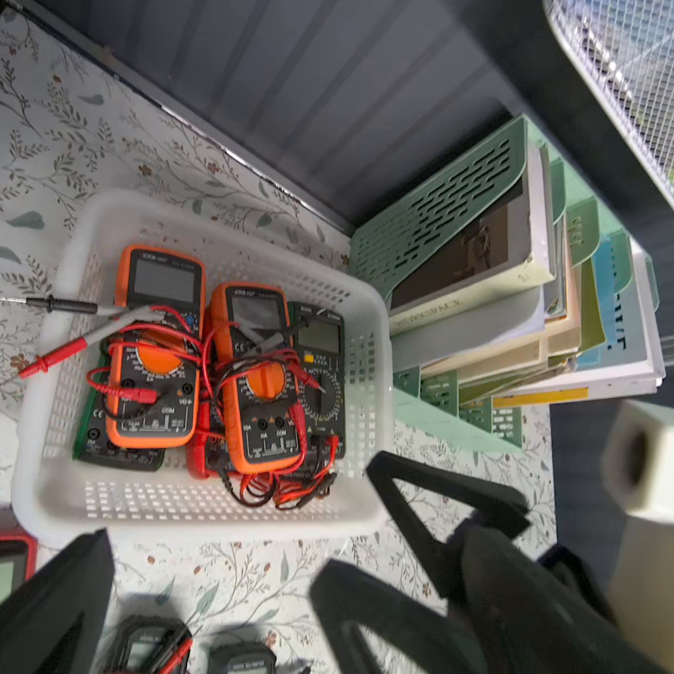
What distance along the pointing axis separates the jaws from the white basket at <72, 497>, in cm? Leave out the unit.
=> 14.8
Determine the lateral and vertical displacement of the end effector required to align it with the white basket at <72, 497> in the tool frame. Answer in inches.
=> left 6.5, then down 5.9
